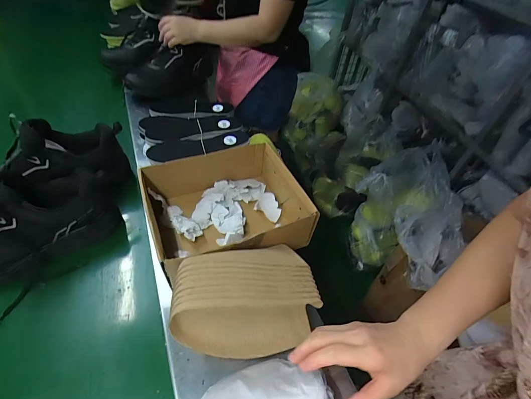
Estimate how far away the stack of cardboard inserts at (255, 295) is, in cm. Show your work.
Edges: (170, 303), (322, 303)
Real size ~ 21.9 cm
Size in pixels = 322 - 170 = 152 px
Focal length ~ 300 px
Depth = focal length * real size / size in pixels = 300 * 21.9 / 152 = 43.2 cm
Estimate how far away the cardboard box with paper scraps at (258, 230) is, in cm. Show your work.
Edges: (152, 239), (308, 196)
Real size ~ 30.2 cm
Size in pixels = sqrt((308 - 152)**2 + (239 - 196)**2) = 162 px
Depth = focal length * real size / size in pixels = 300 * 30.2 / 162 = 55.9 cm
